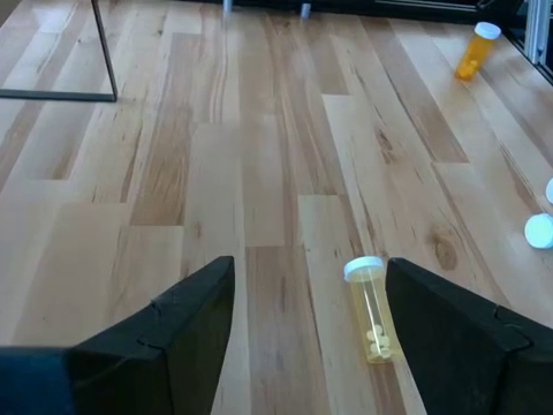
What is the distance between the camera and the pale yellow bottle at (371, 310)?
24.6 centimeters.
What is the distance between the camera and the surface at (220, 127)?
34.7 centimeters.
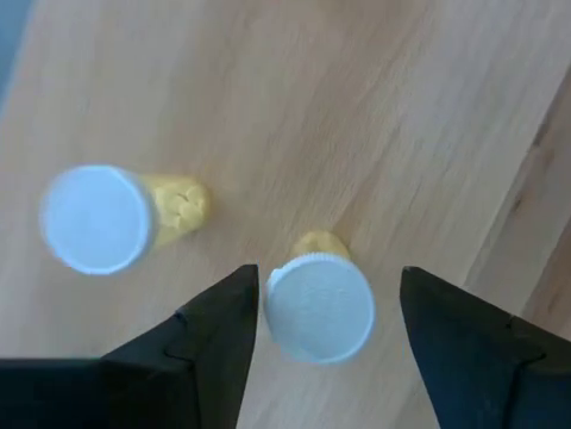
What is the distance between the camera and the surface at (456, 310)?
7.6 centimeters.
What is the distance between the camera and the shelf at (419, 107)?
14.1 centimeters.
